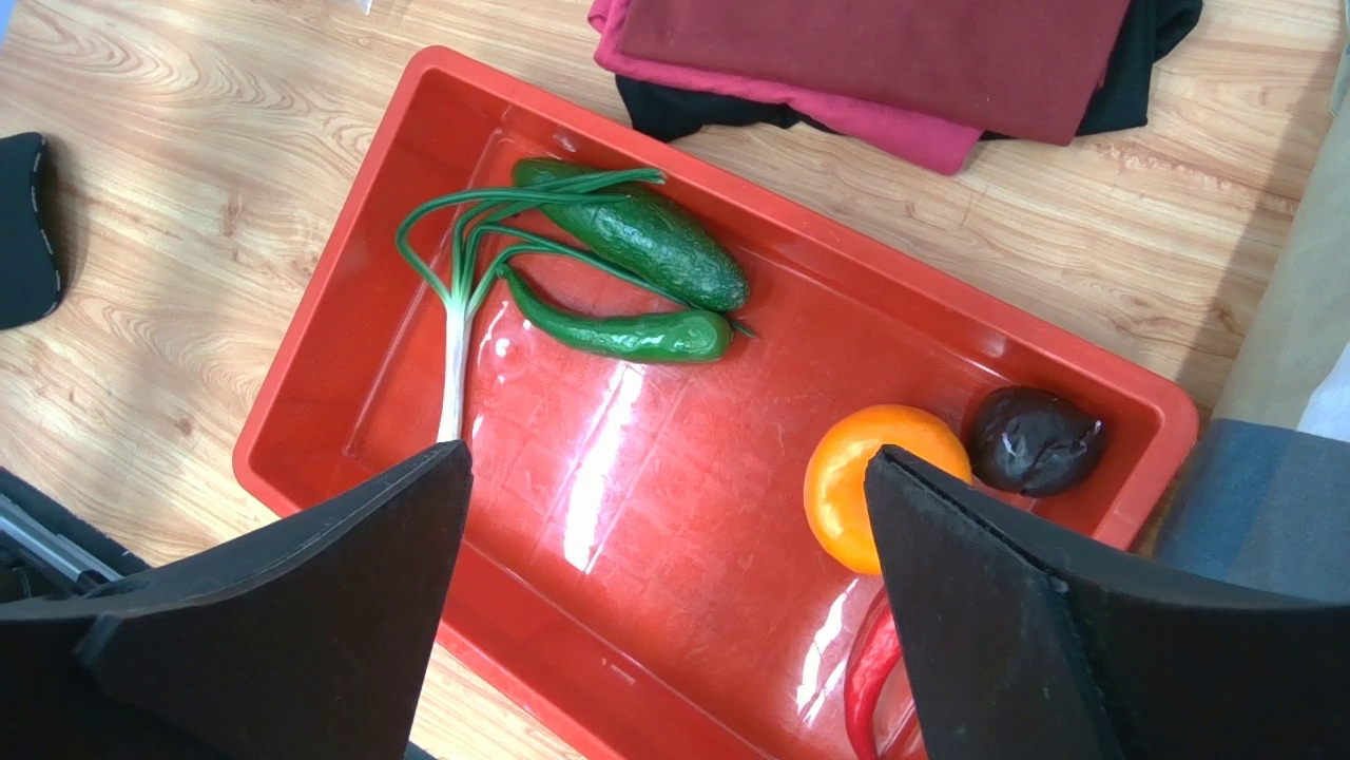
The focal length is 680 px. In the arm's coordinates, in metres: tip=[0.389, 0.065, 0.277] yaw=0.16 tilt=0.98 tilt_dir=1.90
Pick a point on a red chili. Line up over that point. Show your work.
Red chili: at (873, 658)
Spot straight below the gripper: (783, 439)
Error right in the image ~ 0.047 m
Error up in the image ~ -0.115 m
Image right, in the arm's axes = (cos(yaw), sin(yaw)) = (cos(0.16), sin(0.16)) = (0.987, 0.159)
Image up, in the arm's axes = (-sin(yaw), cos(yaw)) = (-0.159, 0.987)
Move = error right * image right + error up * image up = 0.047 * (0.987, 0.159) + (-0.115) * (-0.159, 0.987) = (0.065, -0.106) m
Target = tip + move = (0.389, 0.065) + (0.065, -0.106) = (0.454, -0.041) m
Length of the move = sqrt(0.065**2 + (-0.106)**2) = 0.124 m
Lined up already (within 0.02 m)? 0.124 >= 0.02, so no
